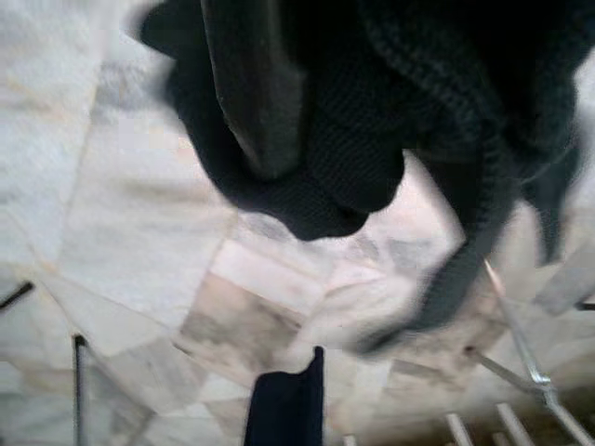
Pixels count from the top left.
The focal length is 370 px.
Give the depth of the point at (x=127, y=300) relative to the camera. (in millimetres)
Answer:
934mm.
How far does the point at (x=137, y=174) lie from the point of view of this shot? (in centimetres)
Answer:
74.9cm.
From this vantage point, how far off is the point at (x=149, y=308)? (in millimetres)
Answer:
957mm.
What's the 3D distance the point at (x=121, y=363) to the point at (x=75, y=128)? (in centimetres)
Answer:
70.3cm.
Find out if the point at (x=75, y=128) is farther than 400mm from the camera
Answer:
Yes.
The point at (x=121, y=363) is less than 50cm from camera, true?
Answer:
No.
